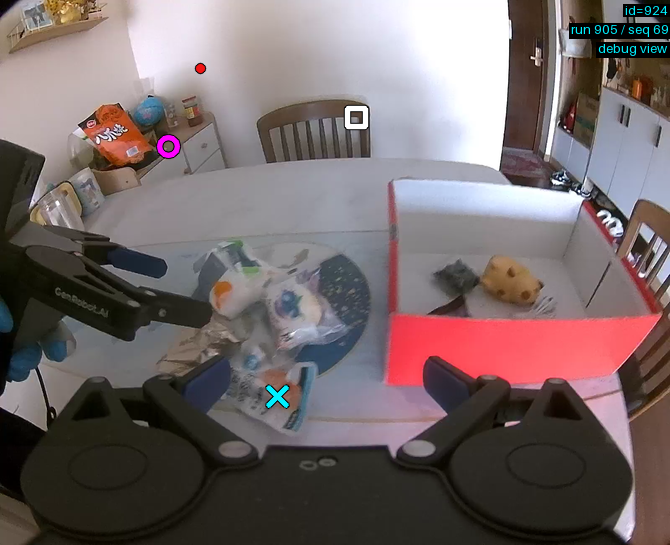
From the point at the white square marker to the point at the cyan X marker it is 106.3 cm.
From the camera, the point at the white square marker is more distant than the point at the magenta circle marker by 14.1 cm.
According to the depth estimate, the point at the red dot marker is 95.8 cm from the camera.
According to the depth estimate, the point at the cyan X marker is 25.3 cm from the camera.
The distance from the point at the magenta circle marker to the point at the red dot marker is 39.9 cm.
